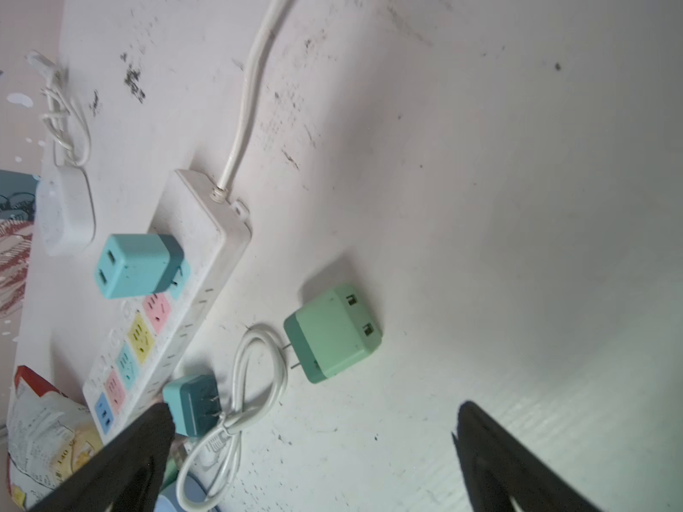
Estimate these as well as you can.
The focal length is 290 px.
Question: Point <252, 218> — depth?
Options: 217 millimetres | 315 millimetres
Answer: 217 millimetres

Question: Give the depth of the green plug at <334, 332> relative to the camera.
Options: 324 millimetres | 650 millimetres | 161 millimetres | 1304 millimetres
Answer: 161 millimetres

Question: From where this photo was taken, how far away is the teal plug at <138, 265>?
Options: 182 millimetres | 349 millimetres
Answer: 182 millimetres

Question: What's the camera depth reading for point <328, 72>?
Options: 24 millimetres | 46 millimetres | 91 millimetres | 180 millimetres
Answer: 180 millimetres

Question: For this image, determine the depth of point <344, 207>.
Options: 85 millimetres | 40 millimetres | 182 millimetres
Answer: 182 millimetres

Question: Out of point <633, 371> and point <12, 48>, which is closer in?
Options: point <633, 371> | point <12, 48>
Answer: point <633, 371>

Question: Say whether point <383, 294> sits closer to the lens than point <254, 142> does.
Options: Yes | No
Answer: Yes

